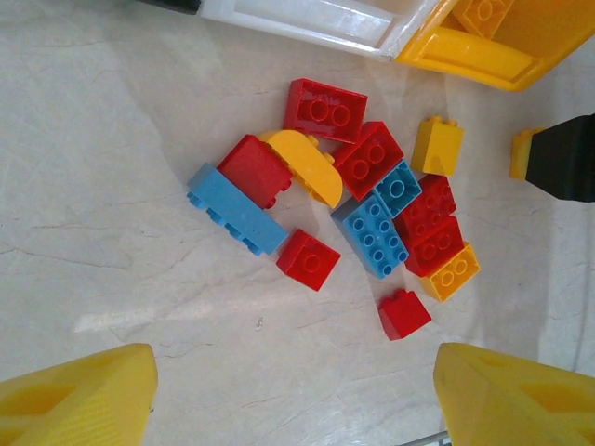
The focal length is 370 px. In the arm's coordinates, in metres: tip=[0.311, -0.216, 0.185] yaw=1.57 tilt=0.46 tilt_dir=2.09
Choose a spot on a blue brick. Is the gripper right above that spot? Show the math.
Blue brick: at (214, 194)
Going straight down, the gripper lands at: (194, 225)
Offset right in the image ≈ 0.008 m
Offset up in the image ≈ 0.025 m
Image right, in the arm's axes = (cos(yaw), sin(yaw)) = (cos(1.57), sin(1.57)) = (0.001, 1.000)
Image up, in the arm's axes = (-sin(yaw), cos(yaw)) = (-1.000, 0.001)
Move = offset right × image right + offset up × image up = 0.008 × (0.001, 1.000) + 0.025 × (-1.000, 0.001) = (-0.025, 0.008) m
New position = tip + move = (0.311, -0.216) + (-0.025, 0.008) = (0.286, -0.208) m
Distance to move = √((-0.025)² + 0.008²) = 0.026 m
Lined up (within 0.02 m)? 0.026 ≥ 0.02, so no
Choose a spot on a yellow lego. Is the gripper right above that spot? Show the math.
Yellow lego: at (439, 141)
Going straight down, the gripper lands at: (194, 225)
Offset right in the image ≈ 0.183 m
Offset up in the image ≈ 0.052 m
Image right, in the arm's axes = (cos(yaw), sin(yaw)) = (cos(1.57), sin(1.57)) = (0.001, 1.000)
Image up, in the arm's axes = (-sin(yaw), cos(yaw)) = (-1.000, 0.001)
Move = offset right × image right + offset up × image up = 0.183 × (0.001, 1.000) + 0.052 × (-1.000, 0.001) = (-0.052, 0.183) m
New position = tip + move = (0.311, -0.216) + (-0.052, 0.183) = (0.259, -0.033) m
Distance to move = √((-0.052)² + 0.183²) = 0.190 m
Lined up (within 0.02 m)? 0.190 ≥ 0.02, so no
